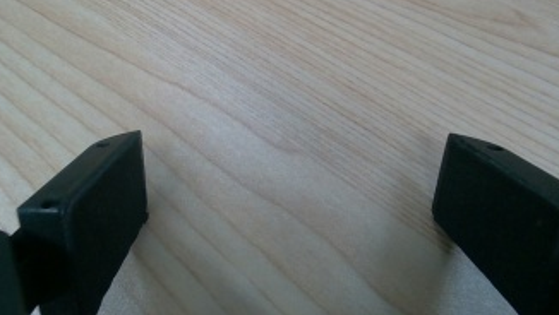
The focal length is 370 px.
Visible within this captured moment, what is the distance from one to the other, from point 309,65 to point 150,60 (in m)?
0.053

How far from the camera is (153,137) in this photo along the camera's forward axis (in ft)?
0.357

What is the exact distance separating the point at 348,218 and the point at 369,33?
0.221ft

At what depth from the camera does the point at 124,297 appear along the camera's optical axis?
90 millimetres

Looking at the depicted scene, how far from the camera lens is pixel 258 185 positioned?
0.105 meters

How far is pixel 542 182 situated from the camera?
0.069 meters

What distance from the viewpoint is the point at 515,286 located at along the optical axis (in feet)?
0.233

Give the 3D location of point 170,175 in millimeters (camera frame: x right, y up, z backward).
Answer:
(-31, -5, -104)

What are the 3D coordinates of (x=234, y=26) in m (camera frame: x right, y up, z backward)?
(-0.016, 0.046, -0.129)

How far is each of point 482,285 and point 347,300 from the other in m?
0.034

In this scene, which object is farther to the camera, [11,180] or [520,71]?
[520,71]

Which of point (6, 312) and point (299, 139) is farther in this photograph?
point (299, 139)

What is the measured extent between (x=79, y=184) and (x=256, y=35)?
0.287 feet

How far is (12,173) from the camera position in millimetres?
101

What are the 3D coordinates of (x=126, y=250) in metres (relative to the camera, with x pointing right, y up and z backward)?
(-0.032, -0.019, -0.076)

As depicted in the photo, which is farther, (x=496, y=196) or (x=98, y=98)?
(x=98, y=98)

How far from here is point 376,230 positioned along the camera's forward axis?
0.102 meters

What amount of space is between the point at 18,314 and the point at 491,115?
127mm

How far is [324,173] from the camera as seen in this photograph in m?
0.107

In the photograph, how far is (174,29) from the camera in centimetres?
12.7

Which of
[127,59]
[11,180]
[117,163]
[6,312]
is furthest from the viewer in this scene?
[127,59]

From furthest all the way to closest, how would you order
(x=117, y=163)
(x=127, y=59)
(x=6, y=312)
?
(x=127, y=59) > (x=117, y=163) > (x=6, y=312)
